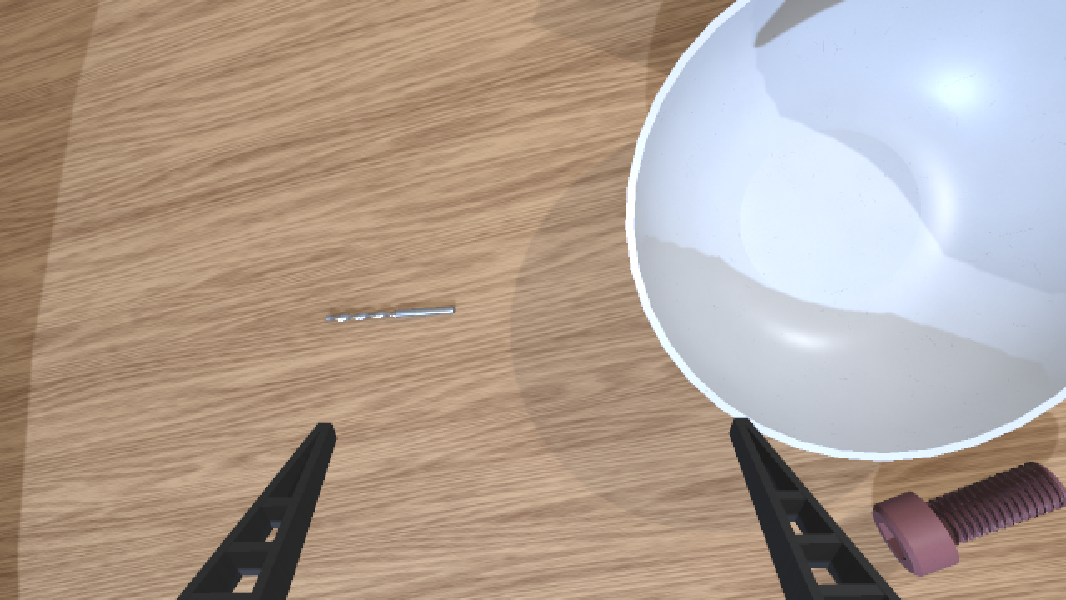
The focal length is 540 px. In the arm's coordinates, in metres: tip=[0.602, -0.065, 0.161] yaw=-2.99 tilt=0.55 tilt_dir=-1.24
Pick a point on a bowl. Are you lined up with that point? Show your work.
Bowl: pixel (861, 220)
Where the gripper would land: (562, 332)
Error right in the image ≈ 0.132 m
Error up in the image ≈ 0.051 m
Image right, in the arm's axes = (cos(yaw), sin(yaw)) = (cos(-2.99), sin(-2.99)) = (-0.989, -0.151)
Image up, in the arm's axes = (-sin(yaw), cos(yaw)) = (0.151, -0.989)
Move = error right × image right + error up × image up = 0.132 × (-0.989, -0.151) + 0.051 × (0.151, -0.989) = (-0.123, -0.070) m
Goal = tip + move = (0.602, -0.065) + (-0.123, -0.070) = (0.479, -0.135) m
Length of the move = √((-0.123)² + (-0.070)²) = 0.142 m
Lined up (within 0.02 m)? 0.142 ≥ 0.02, so no
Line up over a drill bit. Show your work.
Drill bit: pixel (395, 314)
Where the gripper would land: (562, 332)
Error right in the image ≈ -0.081 m
Error up in the image ≈ 0.009 m
Image right, in the arm's axes = (cos(yaw), sin(yaw)) = (cos(-2.99), sin(-2.99)) = (-0.989, -0.151)
Image up, in the arm's axes = (-sin(yaw), cos(yaw)) = (0.151, -0.989)
Move = error right × image right + error up × image up = -0.081 × (-0.989, -0.151) + 0.009 × (0.151, -0.989) = (0.081, 0.003) m
Goal = tip + move = (0.602, -0.065) + (0.081, 0.003) = (0.683, -0.062) m
Length of the move = √(0.081² + 0.003²) = 0.081 m
Lined up before the move (within 0.02 m)? 0.081 ≥ 0.02, so no
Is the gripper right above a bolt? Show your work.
Bolt: pixel (963, 515)
Where the gripper would land: (562, 332)
Error right in the image ≈ 0.169 m
Error up in the image ≈ -0.072 m
Image right, in the arm's axes = (cos(yaw), sin(yaw)) = (cos(-2.99), sin(-2.99)) = (-0.989, -0.151)
Image up, in the arm's axes = (-sin(yaw), cos(yaw)) = (0.151, -0.989)
Move = error right × image right + error up × image up = 0.169 × (-0.989, -0.151) + (-0.072) × (0.151, -0.989) = (-0.178, 0.046) m
Goal = tip + move = (0.602, -0.065) + (-0.178, 0.046) = (0.424, -0.019) m
Length of the move = √((-0.178)² + 0.046²) = 0.184 m
Lined up (within 0.02 m)? 0.184 ≥ 0.02, so no
